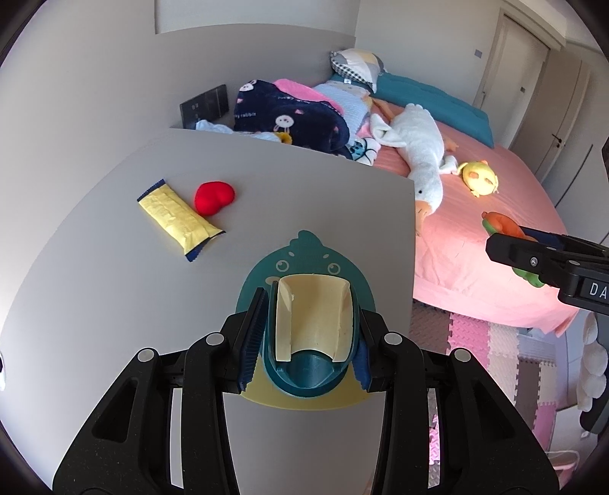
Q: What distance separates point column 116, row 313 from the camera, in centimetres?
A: 16.4
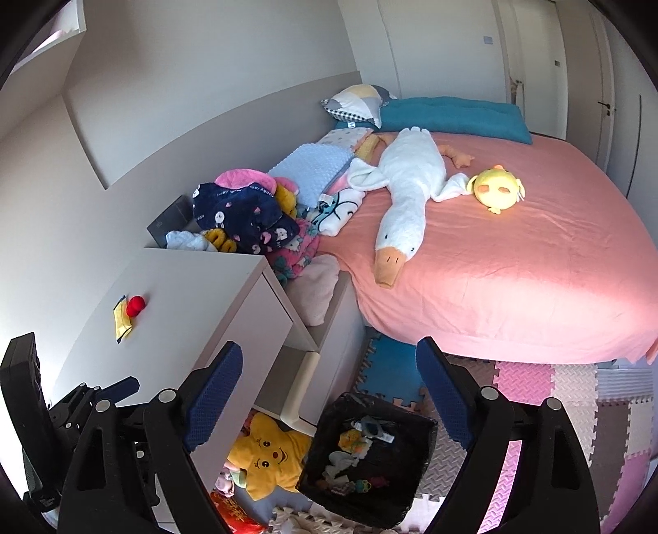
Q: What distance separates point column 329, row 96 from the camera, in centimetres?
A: 148.8
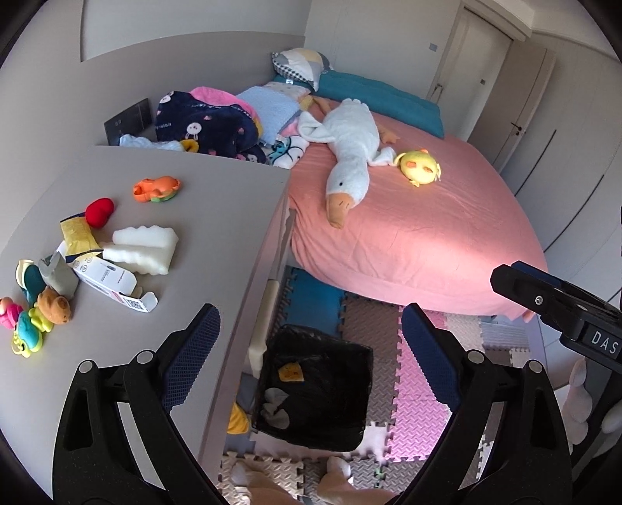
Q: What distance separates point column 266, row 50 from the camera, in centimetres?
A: 114.2
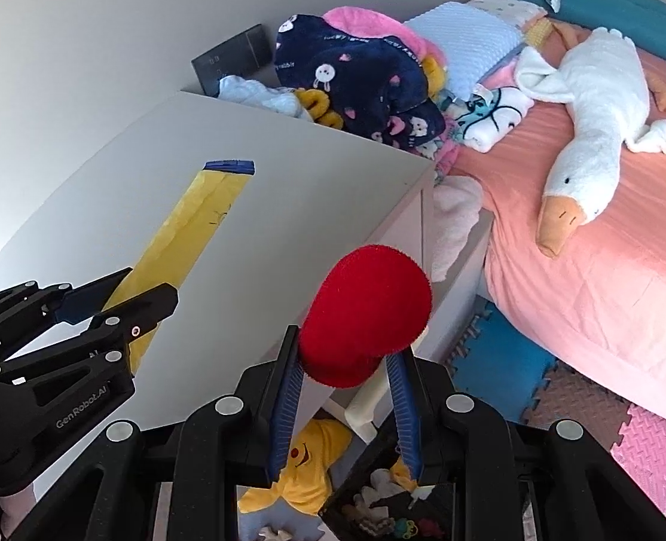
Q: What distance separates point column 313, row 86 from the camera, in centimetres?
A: 56.7
